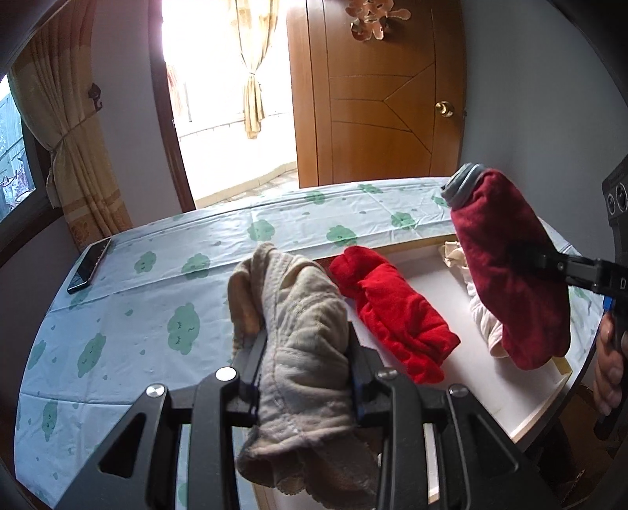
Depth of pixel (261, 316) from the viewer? Looks like 4.8 in.
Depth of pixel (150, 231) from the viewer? Looks like 15.8 in.
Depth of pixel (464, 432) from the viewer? Looks like 1.9 in.
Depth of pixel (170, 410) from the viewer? Looks like 2.5 in.
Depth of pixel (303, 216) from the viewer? Looks like 15.8 in.
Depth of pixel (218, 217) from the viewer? Looks like 16.6 in.
